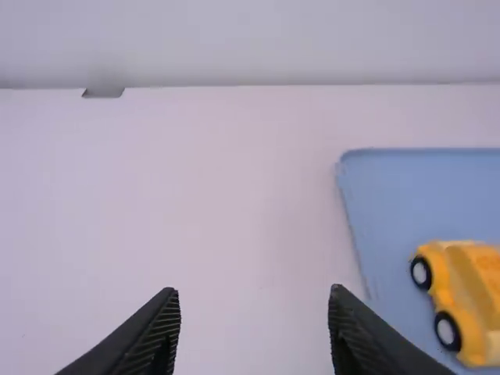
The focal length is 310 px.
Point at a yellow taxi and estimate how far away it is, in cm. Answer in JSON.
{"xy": [461, 301], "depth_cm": 23.0}
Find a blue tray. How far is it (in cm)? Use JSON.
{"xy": [390, 187], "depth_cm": 35.1}
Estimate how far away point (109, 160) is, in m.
0.393
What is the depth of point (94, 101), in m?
0.489
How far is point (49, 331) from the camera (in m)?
0.255
